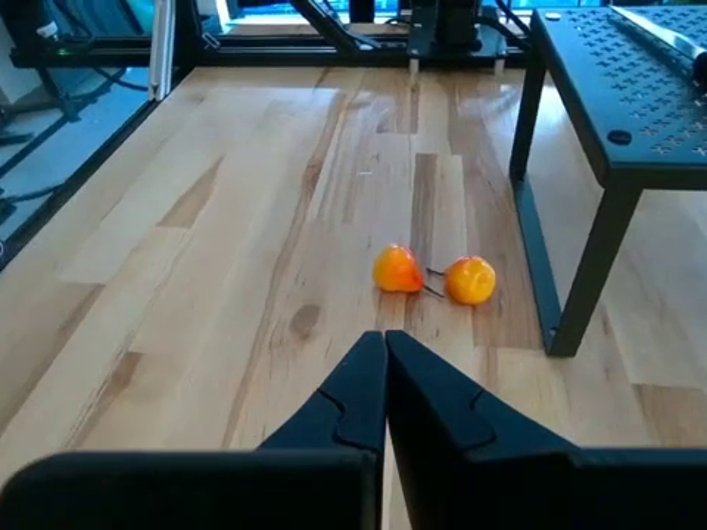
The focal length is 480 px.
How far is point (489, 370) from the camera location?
0.284 meters

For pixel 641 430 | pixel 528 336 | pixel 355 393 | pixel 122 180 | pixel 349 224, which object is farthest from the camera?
pixel 122 180

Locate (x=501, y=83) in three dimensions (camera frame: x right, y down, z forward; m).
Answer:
(0.179, -0.220, 0.582)

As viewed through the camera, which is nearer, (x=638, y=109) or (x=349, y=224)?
(x=638, y=109)

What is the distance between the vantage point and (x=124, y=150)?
498 mm

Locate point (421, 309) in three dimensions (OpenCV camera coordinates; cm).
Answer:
(4.6, 3.0, 32.1)

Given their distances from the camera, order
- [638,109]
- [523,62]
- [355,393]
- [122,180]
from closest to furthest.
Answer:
[355,393] < [638,109] < [122,180] < [523,62]

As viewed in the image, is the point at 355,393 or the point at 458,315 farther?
the point at 458,315

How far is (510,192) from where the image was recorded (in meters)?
0.416

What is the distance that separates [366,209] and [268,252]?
0.091 metres

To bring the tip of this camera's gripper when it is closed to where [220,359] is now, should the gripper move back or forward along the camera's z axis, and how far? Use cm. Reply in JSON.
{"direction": "forward", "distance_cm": 18.7}

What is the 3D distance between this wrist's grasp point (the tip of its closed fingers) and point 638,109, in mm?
199

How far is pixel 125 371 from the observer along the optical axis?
29.2cm

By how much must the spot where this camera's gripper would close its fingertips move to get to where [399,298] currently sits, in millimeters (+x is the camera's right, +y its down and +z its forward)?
(23, 4, 220)

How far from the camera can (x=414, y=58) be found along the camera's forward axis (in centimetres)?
60.8

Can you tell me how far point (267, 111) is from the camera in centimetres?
55.2

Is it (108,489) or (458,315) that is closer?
(108,489)

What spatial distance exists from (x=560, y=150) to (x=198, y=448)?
40.7cm

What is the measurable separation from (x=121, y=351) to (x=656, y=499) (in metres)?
0.320

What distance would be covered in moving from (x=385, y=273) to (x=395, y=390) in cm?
23.8

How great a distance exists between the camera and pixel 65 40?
0.692 meters

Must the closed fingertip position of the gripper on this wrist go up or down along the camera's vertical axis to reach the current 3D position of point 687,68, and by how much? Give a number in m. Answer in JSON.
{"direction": "up", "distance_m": 0.126}

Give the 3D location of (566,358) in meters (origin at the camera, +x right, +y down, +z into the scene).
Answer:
(0.127, 0.056, 0.288)

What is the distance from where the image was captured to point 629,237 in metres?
0.366

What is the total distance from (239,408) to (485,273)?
17.2 cm

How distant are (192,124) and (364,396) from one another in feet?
1.744

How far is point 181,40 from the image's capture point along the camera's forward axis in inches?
25.05
